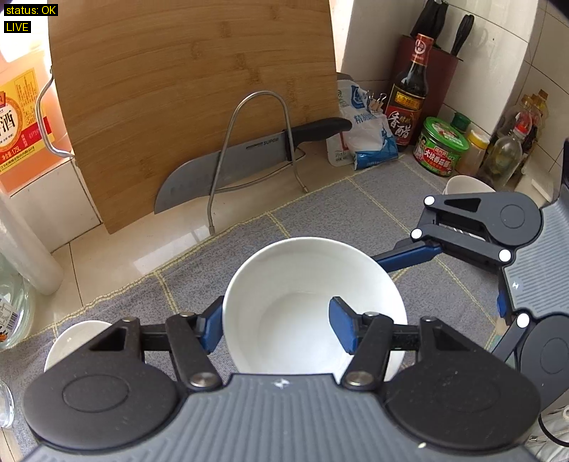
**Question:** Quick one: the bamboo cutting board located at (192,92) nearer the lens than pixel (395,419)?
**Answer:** nope

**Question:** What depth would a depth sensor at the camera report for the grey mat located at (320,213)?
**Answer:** 34.3 cm

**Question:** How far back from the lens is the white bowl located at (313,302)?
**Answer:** 17.4 cm

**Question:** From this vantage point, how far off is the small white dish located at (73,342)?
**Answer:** 15.8 cm

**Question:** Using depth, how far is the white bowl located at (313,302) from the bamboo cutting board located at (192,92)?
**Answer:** 22.0 cm

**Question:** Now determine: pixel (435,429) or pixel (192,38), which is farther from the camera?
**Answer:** pixel (192,38)

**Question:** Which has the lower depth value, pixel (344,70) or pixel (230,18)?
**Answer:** pixel (230,18)

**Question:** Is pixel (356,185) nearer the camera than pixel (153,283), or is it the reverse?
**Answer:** pixel (153,283)

